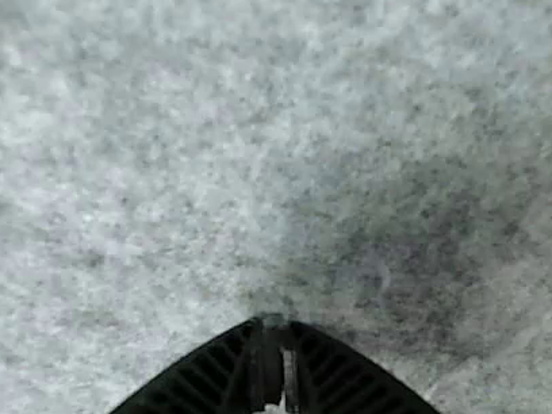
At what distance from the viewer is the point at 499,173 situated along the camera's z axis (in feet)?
0.397

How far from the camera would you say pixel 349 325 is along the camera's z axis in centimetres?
13.9

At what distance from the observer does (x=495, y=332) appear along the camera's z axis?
5.51 inches

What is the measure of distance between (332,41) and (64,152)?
0.054 m

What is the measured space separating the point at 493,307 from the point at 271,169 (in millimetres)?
61

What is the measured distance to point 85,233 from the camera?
0.127 m

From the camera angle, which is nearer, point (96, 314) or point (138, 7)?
point (138, 7)

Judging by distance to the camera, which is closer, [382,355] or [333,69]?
[333,69]

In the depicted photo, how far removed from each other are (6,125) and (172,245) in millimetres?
38

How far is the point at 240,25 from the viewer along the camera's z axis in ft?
0.351

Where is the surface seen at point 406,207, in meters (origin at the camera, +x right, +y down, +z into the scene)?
(0.027, 0.000, 0.125)

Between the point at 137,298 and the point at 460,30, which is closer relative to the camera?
the point at 460,30

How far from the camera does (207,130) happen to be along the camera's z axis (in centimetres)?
11.6

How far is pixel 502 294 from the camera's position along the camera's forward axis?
13.5cm

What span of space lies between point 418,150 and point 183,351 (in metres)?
0.069

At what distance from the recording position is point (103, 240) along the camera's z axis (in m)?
0.127

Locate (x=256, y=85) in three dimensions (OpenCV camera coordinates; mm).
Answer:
(-4, -22, 112)

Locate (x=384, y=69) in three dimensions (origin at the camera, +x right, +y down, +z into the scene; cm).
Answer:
(2.0, -2.5, 11.1)

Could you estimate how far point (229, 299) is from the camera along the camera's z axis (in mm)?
135

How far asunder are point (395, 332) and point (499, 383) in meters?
0.031

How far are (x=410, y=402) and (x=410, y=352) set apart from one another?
47 millimetres
